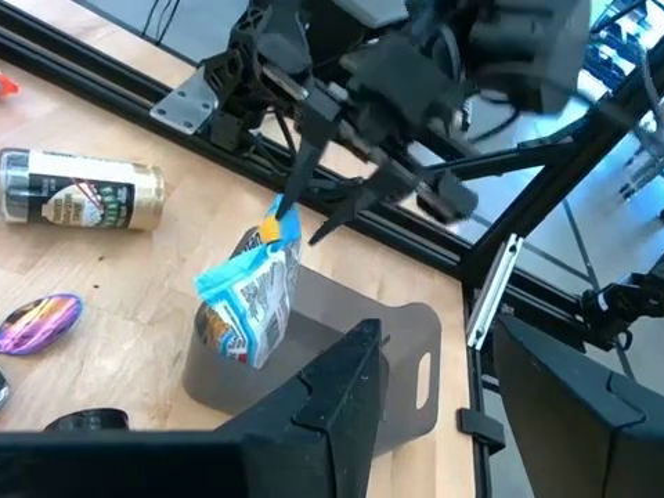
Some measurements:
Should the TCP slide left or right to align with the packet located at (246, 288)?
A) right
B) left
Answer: B
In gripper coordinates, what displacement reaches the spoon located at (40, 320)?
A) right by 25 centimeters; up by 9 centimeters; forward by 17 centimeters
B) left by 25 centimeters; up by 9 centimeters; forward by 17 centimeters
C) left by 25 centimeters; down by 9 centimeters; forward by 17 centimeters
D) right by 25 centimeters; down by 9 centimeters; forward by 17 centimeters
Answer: C
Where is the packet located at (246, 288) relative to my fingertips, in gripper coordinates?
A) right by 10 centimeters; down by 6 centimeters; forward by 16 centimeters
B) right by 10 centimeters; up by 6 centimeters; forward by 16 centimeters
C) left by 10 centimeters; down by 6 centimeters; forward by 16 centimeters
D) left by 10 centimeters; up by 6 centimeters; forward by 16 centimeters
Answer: C
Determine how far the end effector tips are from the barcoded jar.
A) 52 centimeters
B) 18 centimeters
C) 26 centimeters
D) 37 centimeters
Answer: D
